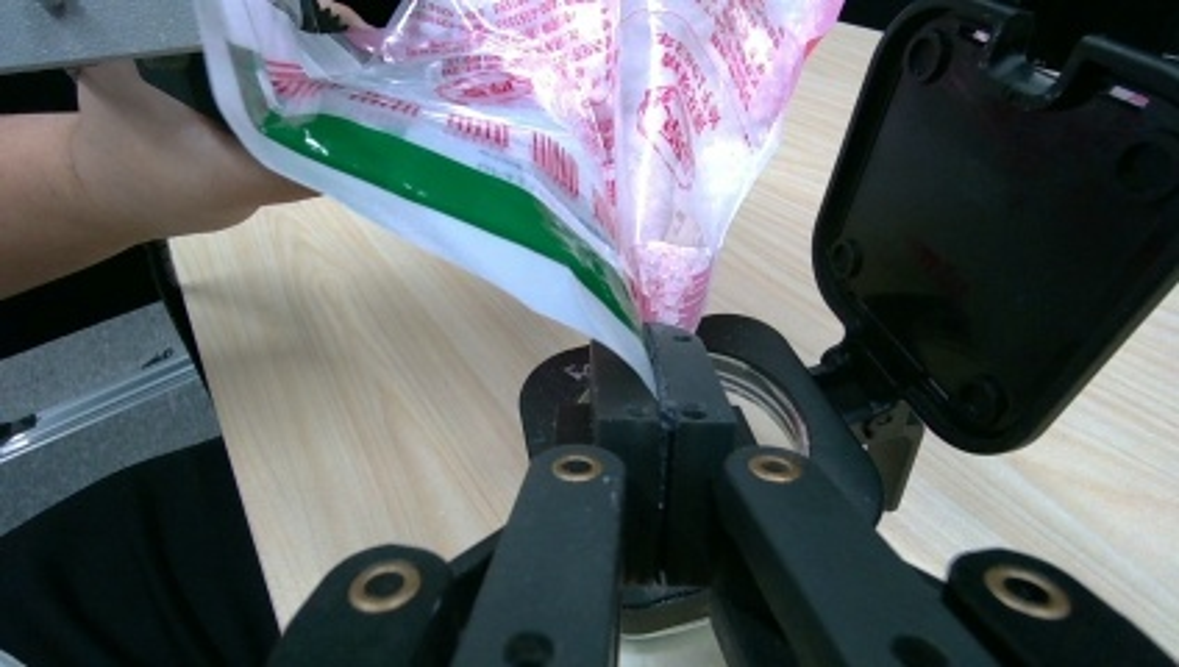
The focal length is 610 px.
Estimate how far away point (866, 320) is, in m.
0.148
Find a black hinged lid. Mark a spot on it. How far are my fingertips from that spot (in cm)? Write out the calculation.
Where the fingertips would meet: pixel (636, 368), depth ~ 11.2 cm
Black hinged lid: pixel (996, 232), depth ~ 10.8 cm
Forward = object depth - fingertip depth = 10.8 - 11.2 = -0.4 cm
Right of the fingertips ~ 6.5 cm
Down from the fingertips ~ -2.5 cm
Total distance = sqrt(forward**2 + right**2 + down**2) = sqrt((-0.4)**2 + 6.5**2 + (-2.5)**2) = 7.0 cm
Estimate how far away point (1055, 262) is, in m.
0.098
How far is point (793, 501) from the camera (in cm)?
6.6
